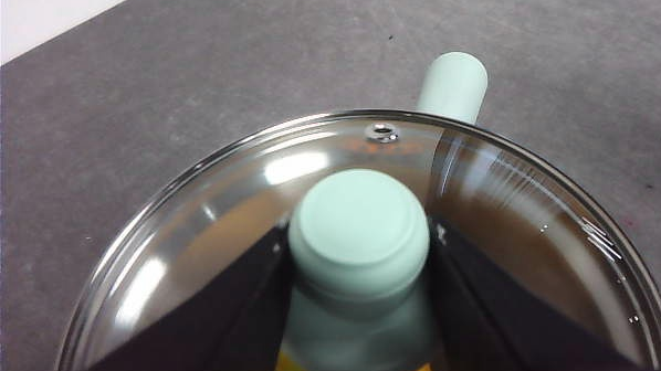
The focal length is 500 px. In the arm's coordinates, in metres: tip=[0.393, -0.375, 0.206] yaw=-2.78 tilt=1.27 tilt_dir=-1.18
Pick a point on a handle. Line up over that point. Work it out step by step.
Handle: at (455, 81)
Spot straight below the gripper: (365, 234)
Error right in the image: about 0.039 m
Error up in the image: about 0.116 m
Image right, in the arm's axes = (cos(yaw), sin(yaw)) = (cos(-2.78), sin(-2.78)) = (-0.935, -0.354)
Image up, in the arm's axes = (-sin(yaw), cos(yaw)) = (0.354, -0.935)
Move = error right * image right + error up * image up = 0.039 * (-0.935, -0.354) + 0.116 * (0.354, -0.935) = (0.005, -0.122) m
Target = tip + move = (0.393, -0.375) + (0.005, -0.122) = (0.398, -0.497) m
Distance to move = sqrt(0.005^2 + (-0.122)^2) = 0.122 m
Already lined up (within 0.02 m)? 0.122 >= 0.02, so no
